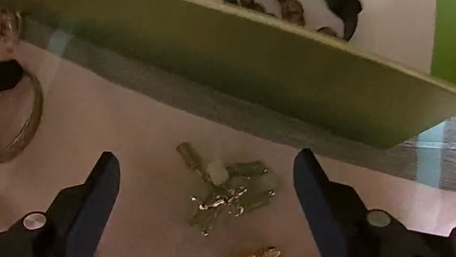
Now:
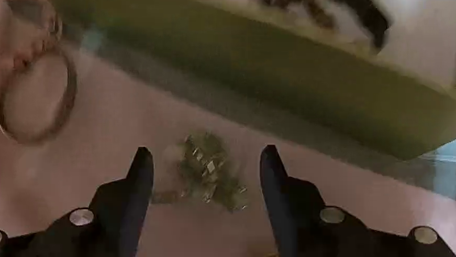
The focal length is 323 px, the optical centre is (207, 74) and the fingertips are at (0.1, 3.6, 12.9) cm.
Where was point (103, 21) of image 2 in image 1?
[70, 22]
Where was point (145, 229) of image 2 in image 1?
[107, 232]
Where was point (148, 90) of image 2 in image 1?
[116, 91]
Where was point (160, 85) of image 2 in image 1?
[127, 85]
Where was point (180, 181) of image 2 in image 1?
[150, 183]
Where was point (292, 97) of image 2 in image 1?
[258, 88]
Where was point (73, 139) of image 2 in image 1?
[41, 148]
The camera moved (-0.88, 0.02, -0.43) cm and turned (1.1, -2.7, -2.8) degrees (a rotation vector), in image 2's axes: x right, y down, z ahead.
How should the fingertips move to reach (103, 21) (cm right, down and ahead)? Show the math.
Same point in image 1: (70, 22)
Lens distortion: too large to triangulate
Estimated depth ~ 16.2 cm
Right of the camera ~ -5.5 cm
Down from the camera ~ -2.7 cm
Offset = (right, down, depth) - fingertips = (-5.5, -2.7, 16.2) - (0.1, 3.6, 12.9) = (-5.6, -6.3, 3.3) cm
Between the fingers? no
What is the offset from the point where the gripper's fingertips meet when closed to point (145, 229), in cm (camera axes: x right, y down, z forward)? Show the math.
Same point in image 1: (107, 232)
Lens distortion: too large to triangulate
Estimated depth ~ 13.5 cm
Right of the camera ~ -2.9 cm
Down from the camera ~ 7.2 cm
Offset = (right, down, depth) - fingertips = (-2.9, 7.2, 13.5) - (0.1, 3.6, 12.9) = (-3.0, 3.6, 0.6) cm
Between the fingers? no
